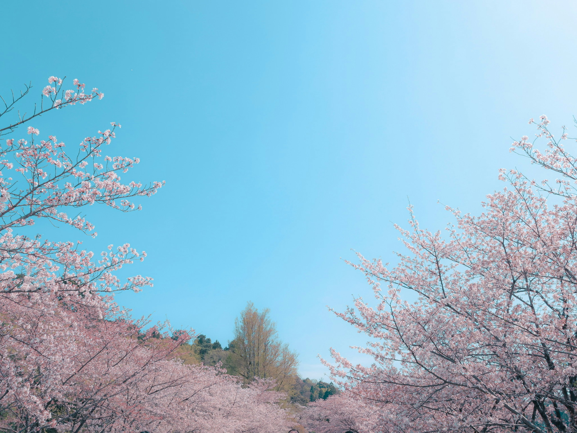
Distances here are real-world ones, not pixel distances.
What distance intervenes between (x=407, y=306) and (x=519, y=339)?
1.90 metres

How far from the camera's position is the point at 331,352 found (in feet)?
19.6

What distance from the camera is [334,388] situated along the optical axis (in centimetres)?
4883

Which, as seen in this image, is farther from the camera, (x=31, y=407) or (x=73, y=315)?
(x=73, y=315)

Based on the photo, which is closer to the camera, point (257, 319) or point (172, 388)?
point (172, 388)

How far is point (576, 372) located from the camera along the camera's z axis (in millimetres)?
3996

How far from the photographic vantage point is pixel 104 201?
167 inches

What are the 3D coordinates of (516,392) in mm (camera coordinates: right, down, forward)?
(3557, 2739, 4456)

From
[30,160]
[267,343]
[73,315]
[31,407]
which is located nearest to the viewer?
[30,160]

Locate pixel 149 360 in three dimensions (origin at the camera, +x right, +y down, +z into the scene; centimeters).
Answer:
(-422, 439, 888)

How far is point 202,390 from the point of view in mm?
11869

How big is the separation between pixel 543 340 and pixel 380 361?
2.42 metres

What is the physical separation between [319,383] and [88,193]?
73.7 m

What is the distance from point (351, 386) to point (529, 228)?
176 inches

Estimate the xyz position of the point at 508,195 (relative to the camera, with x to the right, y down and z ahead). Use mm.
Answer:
(4357, -405, 5658)

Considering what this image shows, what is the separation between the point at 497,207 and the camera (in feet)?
19.1

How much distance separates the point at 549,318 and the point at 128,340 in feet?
36.0

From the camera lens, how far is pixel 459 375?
15.1ft

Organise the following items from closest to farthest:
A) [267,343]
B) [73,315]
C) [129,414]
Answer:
[129,414], [73,315], [267,343]

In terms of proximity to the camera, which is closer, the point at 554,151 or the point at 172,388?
the point at 554,151

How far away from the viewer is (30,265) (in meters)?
4.07

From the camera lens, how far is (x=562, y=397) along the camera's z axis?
451cm

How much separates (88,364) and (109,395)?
104 centimetres
